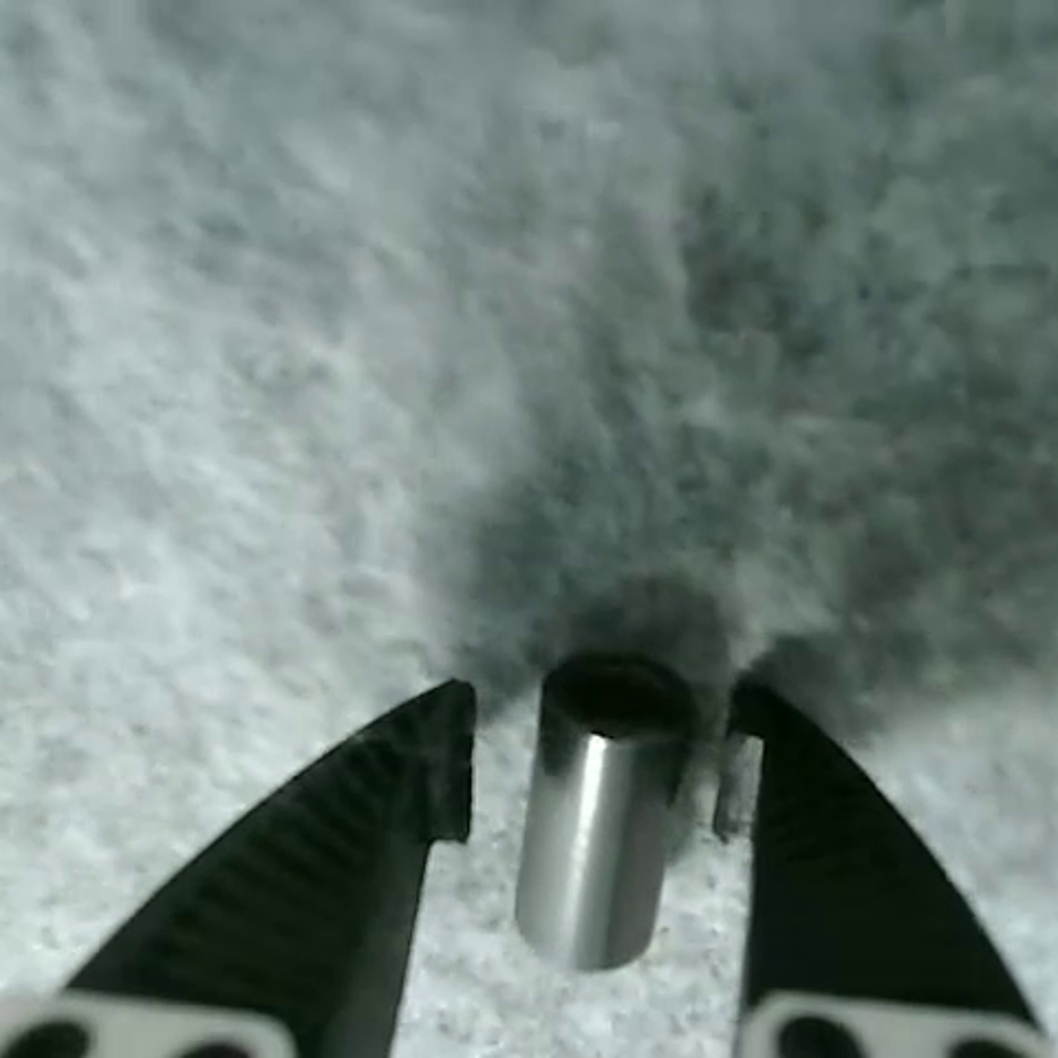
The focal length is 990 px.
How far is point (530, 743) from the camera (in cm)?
12.6
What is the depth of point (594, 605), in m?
0.117
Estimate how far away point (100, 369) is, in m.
0.113
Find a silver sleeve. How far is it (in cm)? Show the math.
Location: (607, 827)
Edge pixels: (578, 968), (624, 660)
Apparent size = √((624 - 578)² + (968 - 660)²) = 311 px
Real size ≈ 3.7 cm
Depth = focal length × real size / apparent size = 990 × 3.7 / 311 = 11.8 cm
